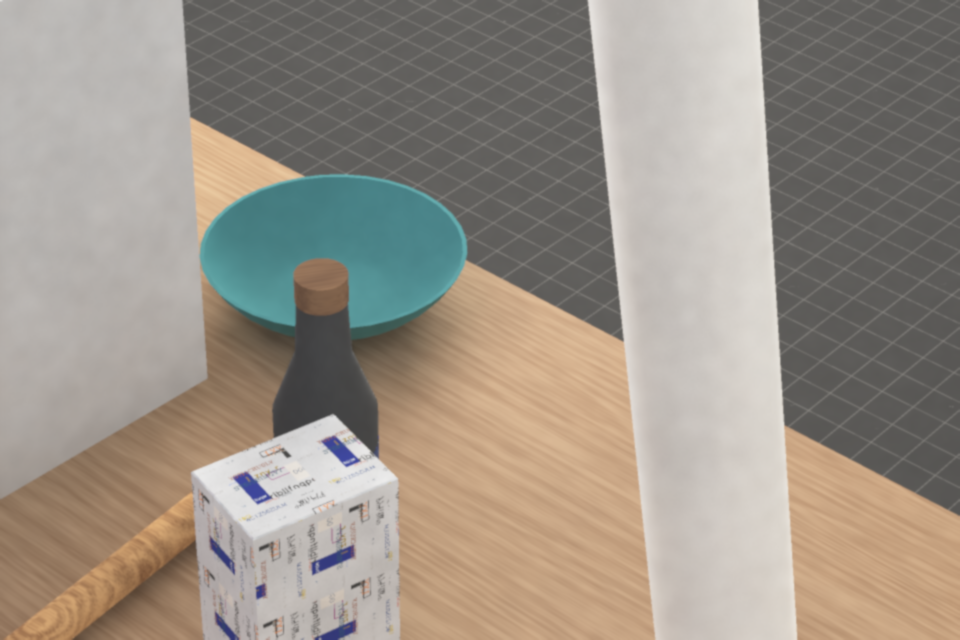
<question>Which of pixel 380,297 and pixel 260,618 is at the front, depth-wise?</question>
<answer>pixel 260,618</answer>
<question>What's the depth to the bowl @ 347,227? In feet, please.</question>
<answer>6</answer>
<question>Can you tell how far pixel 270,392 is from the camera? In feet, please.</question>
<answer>6</answer>
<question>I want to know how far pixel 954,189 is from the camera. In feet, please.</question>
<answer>10</answer>
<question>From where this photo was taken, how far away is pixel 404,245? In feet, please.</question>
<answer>6</answer>
